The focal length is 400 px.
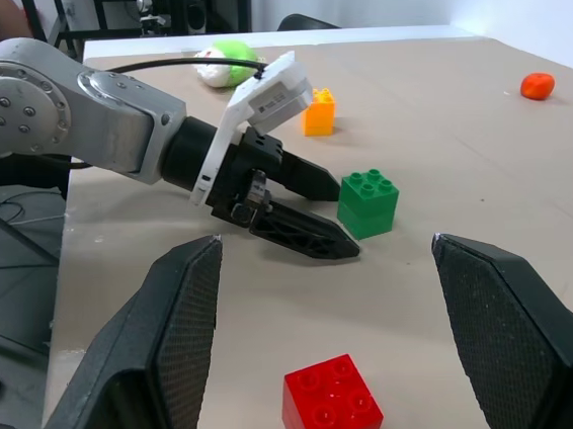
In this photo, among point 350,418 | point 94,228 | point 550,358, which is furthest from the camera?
point 94,228

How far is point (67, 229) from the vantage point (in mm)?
291

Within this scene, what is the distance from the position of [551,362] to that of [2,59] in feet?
0.85

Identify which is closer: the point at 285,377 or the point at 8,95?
the point at 285,377

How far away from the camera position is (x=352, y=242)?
27.2 cm

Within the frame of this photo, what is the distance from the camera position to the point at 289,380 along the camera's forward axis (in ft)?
0.54

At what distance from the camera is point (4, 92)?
0.21 meters

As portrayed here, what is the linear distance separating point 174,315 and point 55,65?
0.713 ft

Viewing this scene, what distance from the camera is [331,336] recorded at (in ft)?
0.73

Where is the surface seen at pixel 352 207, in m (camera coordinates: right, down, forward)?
(0.048, -0.005, 0.286)

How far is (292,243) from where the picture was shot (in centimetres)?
26.5

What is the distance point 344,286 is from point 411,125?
272 mm

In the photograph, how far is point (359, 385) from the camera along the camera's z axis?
164 mm

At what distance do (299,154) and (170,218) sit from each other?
0.14m

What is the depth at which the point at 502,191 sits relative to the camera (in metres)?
0.35

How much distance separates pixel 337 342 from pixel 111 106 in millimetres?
182

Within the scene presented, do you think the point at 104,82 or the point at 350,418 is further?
the point at 104,82

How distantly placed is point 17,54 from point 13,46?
10 millimetres

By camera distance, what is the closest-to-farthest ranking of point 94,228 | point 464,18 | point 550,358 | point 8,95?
1. point 550,358
2. point 8,95
3. point 94,228
4. point 464,18

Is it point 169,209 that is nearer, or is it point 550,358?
point 550,358

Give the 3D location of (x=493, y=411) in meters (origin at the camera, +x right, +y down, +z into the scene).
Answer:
(0.040, 0.038, 0.076)

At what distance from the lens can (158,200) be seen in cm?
32.1

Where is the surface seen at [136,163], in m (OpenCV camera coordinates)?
(-0.094, -0.032, 0.252)
